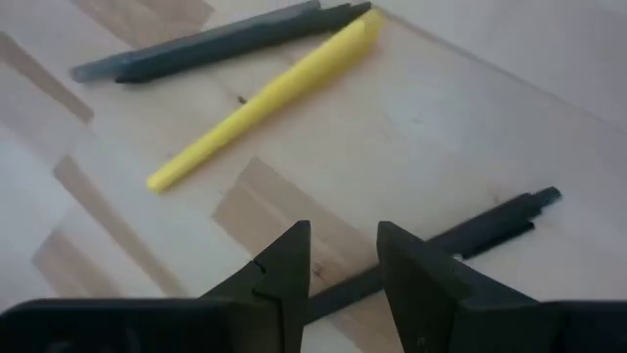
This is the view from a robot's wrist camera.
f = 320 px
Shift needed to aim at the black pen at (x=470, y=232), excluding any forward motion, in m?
I'd say 0.051 meters to the right and 0.009 meters down.
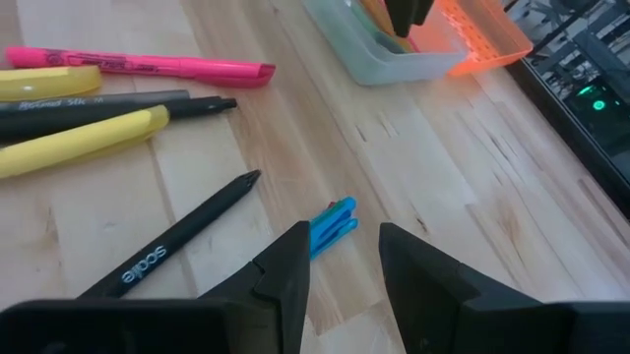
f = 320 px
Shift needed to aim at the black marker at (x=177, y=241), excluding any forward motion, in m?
I'd say 0.071 meters to the left and 0.019 meters down.
